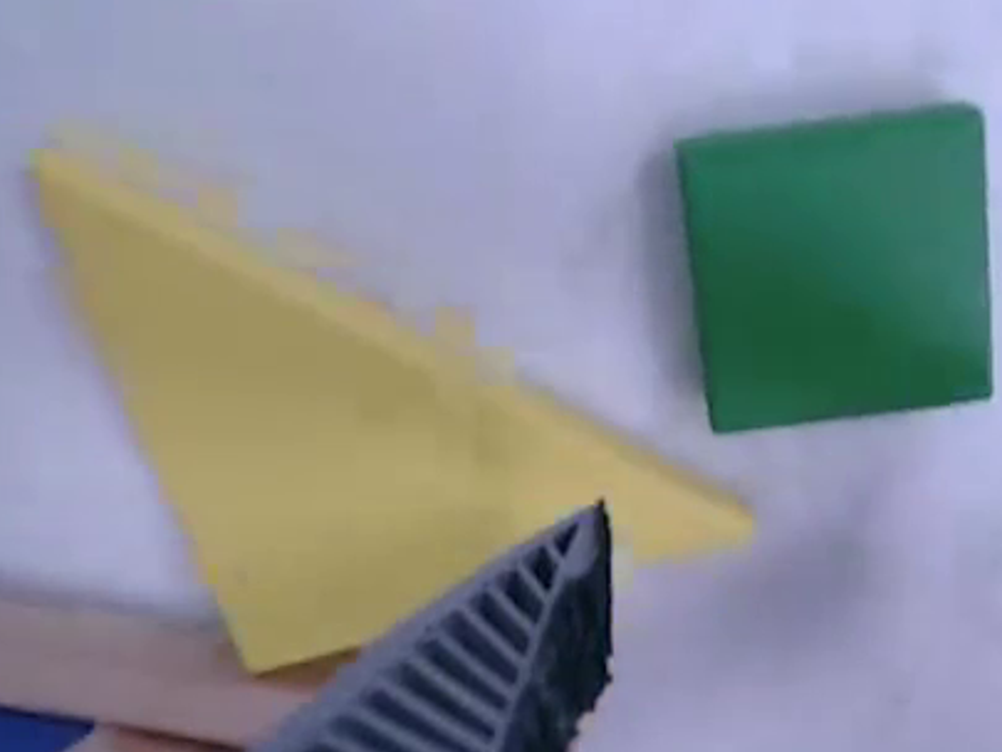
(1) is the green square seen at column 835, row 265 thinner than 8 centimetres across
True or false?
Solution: true
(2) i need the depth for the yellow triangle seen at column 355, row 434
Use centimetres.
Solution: 13.9 centimetres
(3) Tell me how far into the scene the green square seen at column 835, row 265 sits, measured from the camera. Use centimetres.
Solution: 13.1 centimetres
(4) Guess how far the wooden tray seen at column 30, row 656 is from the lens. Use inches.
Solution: 5.5 inches
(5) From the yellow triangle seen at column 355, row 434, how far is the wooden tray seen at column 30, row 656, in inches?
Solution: 1.9 inches
